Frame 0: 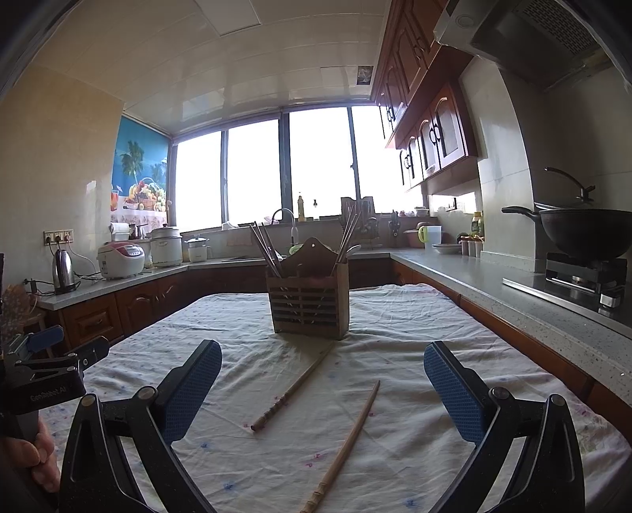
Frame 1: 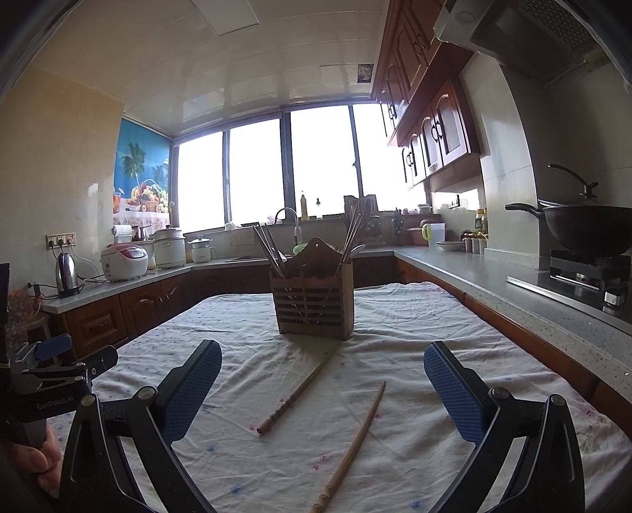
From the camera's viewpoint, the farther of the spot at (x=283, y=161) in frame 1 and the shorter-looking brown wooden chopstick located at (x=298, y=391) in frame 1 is the spot at (x=283, y=161) in frame 1.
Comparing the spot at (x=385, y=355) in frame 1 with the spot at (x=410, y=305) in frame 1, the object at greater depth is the spot at (x=410, y=305) in frame 1.
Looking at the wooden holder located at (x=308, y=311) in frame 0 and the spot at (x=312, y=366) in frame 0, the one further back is the wooden holder located at (x=308, y=311) in frame 0.
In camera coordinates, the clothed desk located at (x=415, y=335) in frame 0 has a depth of 0.394 m.
